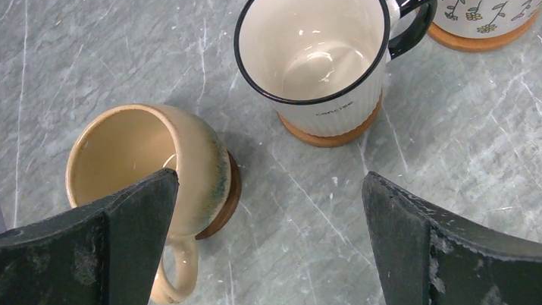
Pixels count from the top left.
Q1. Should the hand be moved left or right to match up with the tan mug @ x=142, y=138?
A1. left

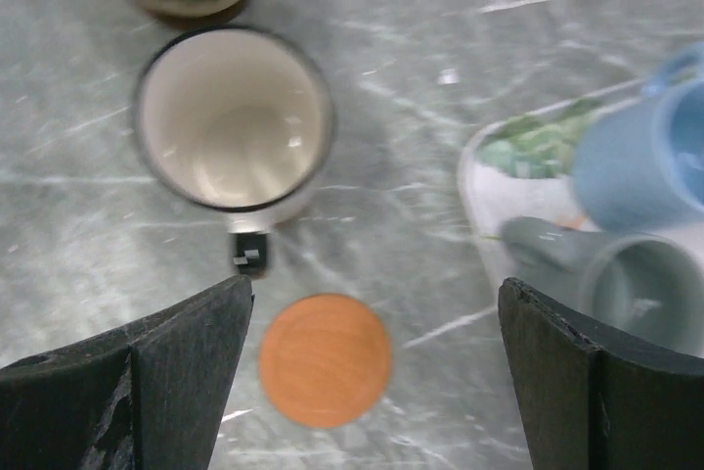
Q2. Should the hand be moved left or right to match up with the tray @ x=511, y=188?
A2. right

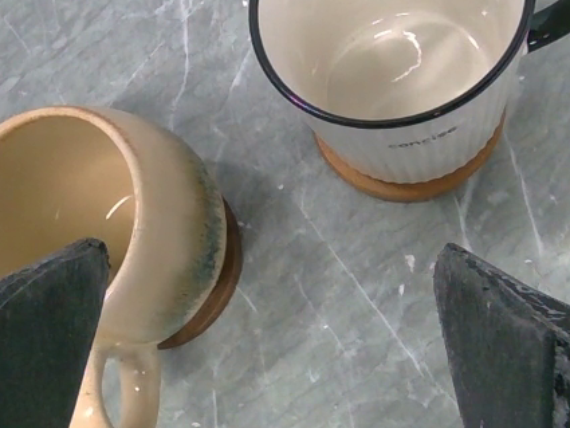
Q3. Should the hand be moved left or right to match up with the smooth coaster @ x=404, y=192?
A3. right

